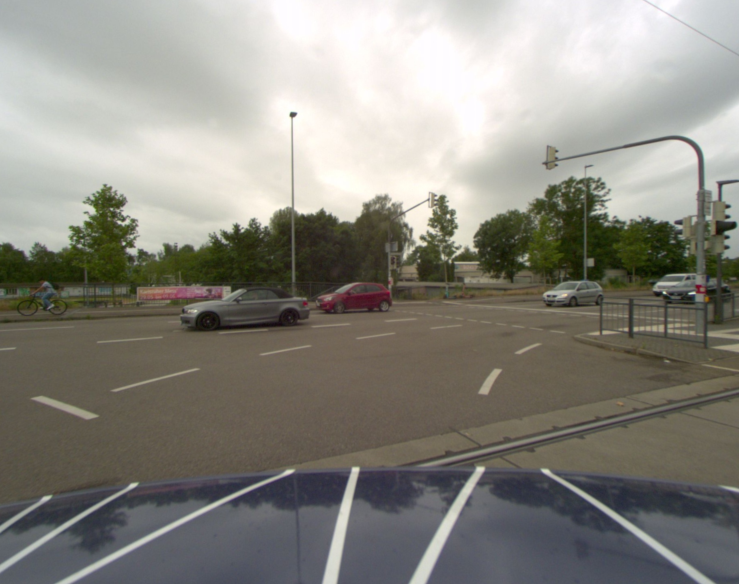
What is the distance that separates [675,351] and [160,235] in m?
24.1

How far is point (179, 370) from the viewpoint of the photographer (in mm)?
6810

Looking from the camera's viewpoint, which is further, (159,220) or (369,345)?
(159,220)

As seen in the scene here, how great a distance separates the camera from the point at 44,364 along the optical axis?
7.36 meters

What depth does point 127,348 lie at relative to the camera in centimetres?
921

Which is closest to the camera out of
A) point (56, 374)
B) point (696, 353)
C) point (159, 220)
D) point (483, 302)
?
point (56, 374)

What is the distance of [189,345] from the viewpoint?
9486 mm

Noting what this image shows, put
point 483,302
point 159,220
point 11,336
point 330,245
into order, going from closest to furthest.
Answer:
point 11,336
point 159,220
point 483,302
point 330,245

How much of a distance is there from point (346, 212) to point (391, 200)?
7.33 meters

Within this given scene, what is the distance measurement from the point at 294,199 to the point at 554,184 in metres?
47.0

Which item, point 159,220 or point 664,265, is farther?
point 664,265

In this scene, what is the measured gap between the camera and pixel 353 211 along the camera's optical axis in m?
58.6

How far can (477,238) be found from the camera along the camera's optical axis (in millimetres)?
68690

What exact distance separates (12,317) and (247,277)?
31.1m

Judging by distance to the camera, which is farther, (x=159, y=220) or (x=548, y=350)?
(x=159, y=220)

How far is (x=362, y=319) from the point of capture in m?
16.3

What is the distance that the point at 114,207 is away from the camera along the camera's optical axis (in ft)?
64.9

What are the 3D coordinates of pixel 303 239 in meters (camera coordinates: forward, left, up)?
(58.05, 10.49, 8.37)

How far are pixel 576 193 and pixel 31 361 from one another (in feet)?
197

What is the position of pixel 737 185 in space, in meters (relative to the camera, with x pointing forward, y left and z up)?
(11.84, -11.43, 3.31)

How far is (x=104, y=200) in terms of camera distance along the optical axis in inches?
766

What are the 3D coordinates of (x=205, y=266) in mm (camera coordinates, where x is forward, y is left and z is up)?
(49426, 22358, 3447)

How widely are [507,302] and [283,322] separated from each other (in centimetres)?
1844
